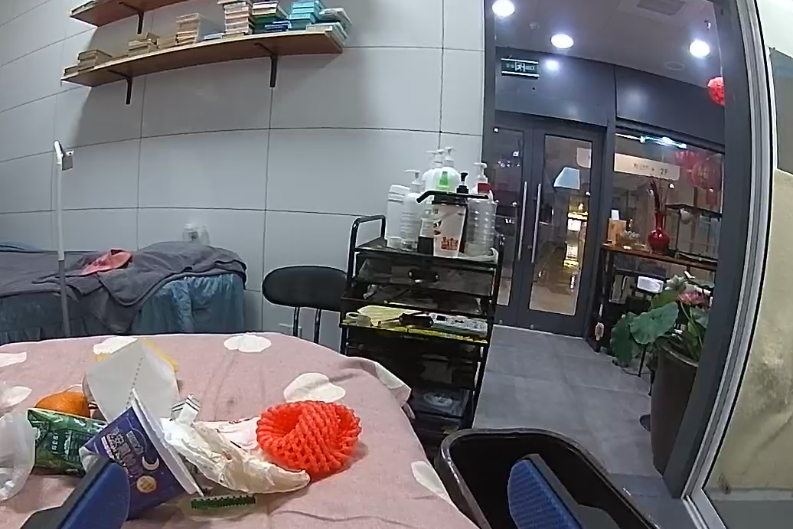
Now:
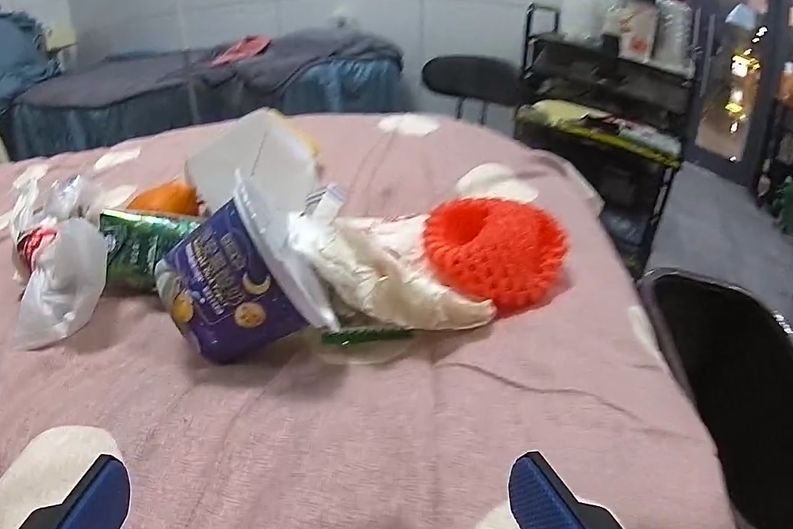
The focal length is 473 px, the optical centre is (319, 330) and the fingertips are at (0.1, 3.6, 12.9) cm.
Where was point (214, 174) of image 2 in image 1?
[105, 388]
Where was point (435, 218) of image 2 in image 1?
[264, 419]
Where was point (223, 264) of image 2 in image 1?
[128, 451]
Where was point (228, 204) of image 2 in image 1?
[128, 411]
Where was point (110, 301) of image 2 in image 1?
[36, 477]
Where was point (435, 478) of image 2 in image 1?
out of view
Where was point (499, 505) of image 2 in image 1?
out of view
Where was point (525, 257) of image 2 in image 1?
[328, 439]
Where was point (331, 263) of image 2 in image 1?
[194, 452]
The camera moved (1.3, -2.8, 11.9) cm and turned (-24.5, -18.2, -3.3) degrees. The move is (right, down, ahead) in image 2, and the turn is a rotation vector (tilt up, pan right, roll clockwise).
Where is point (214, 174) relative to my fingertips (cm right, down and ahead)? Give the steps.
Match in image 1: (105, 388)
Lens distortion: too large to triangulate
Estimated depth ≈ 31.1 cm
Right of the camera ≈ -7.3 cm
Down from the camera ≈ -10.8 cm
From the fingertips = (right, down, depth) - fingertips = (-7.3, -10.8, 31.1) - (0.1, 3.6, 12.9) = (-7.4, -14.4, 18.2) cm
Would the fingertips close on that exact spot? no
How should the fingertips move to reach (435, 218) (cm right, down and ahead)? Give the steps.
Match in image 1: (264, 419)
Lens distortion: too large to triangulate
Estimated depth ≈ 27.5 cm
Right of the camera ≈ 7.0 cm
Down from the camera ≈ -6.8 cm
From the fingertips = (right, down, depth) - fingertips = (7.0, -6.8, 27.5) - (0.1, 3.6, 12.9) = (6.9, -10.4, 14.6) cm
Would the fingertips close on that exact spot? no
